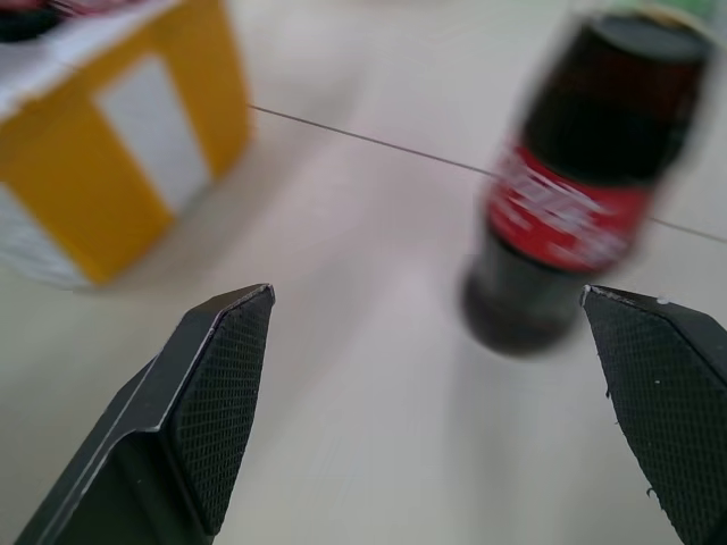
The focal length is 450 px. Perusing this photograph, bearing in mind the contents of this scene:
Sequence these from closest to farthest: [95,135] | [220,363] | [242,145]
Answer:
[220,363]
[95,135]
[242,145]

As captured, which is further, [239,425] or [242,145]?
[242,145]

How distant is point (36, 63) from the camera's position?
0.174 meters

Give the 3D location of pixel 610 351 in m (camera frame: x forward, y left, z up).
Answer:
(0.092, -0.052, -0.016)

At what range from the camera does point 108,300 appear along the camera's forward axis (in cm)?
24.0

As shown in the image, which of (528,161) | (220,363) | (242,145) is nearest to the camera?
(220,363)

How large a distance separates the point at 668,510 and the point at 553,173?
8.9 centimetres

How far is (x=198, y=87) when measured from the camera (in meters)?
0.226

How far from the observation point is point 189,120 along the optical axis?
0.755 feet

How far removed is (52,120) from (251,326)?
5.62 inches

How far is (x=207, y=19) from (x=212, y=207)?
0.340 feet

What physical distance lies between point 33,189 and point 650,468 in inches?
8.38

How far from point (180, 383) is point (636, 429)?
3.10 inches

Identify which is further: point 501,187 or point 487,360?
point 487,360

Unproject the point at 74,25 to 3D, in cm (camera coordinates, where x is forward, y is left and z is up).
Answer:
(19.0, 12.1, 10.6)

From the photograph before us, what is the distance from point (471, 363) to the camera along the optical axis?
21.6cm

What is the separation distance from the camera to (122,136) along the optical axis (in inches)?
7.80

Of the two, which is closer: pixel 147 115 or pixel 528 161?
pixel 528 161

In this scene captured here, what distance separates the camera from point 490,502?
175 mm

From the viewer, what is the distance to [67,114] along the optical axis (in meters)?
0.172

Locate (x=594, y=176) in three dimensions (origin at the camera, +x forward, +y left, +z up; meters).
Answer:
(0.125, -0.066, 0.027)

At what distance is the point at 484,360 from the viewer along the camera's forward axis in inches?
8.52
